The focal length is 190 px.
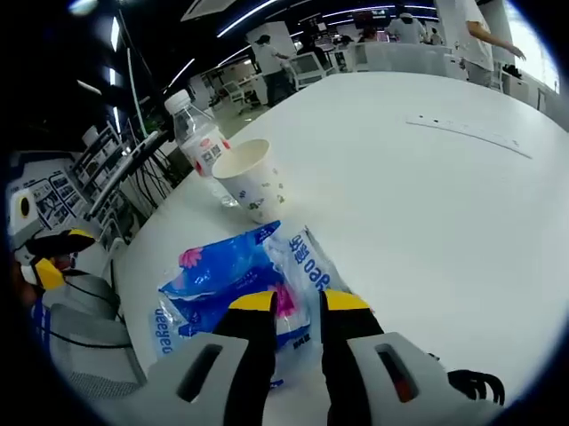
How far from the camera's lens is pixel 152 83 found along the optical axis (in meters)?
0.341

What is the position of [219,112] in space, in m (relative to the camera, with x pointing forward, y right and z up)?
(4.107, -1.857, 2.440)

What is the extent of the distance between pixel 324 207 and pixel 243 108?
4.784 meters

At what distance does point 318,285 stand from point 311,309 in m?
0.020

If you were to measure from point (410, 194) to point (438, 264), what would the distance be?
86 mm

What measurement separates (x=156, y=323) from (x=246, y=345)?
0.564ft

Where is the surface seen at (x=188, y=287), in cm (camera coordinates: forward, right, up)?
(14.9, -9.9, -7.7)

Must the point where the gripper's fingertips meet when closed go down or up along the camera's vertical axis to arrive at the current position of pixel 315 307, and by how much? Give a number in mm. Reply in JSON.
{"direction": "down", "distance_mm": 19}

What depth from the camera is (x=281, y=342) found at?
11.7 cm

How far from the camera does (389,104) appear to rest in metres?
0.349

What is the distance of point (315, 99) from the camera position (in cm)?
51.1

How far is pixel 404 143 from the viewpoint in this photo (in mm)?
237

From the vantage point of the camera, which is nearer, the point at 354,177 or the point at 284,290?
the point at 284,290

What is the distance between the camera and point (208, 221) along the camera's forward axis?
0.265 m

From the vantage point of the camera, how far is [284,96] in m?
3.154

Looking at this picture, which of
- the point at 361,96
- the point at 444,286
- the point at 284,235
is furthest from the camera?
the point at 361,96

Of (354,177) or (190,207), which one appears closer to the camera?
(354,177)

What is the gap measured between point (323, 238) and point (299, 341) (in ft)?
0.327

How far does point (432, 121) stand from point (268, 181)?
327 millimetres

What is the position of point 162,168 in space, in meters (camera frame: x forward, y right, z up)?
(1.205, -1.021, 0.313)

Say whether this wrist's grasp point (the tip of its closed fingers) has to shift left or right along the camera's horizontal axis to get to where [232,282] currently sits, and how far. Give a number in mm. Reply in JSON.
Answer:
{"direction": "left", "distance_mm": 57}

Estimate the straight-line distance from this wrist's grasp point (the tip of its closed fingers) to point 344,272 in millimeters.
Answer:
40

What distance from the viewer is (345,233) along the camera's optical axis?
0.176 meters

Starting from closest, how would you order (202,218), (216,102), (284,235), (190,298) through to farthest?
(190,298), (284,235), (202,218), (216,102)

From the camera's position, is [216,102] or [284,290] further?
[216,102]

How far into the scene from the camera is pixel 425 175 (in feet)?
0.608

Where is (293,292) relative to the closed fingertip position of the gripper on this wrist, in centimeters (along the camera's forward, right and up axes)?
(1.0, -1.0, -1.1)
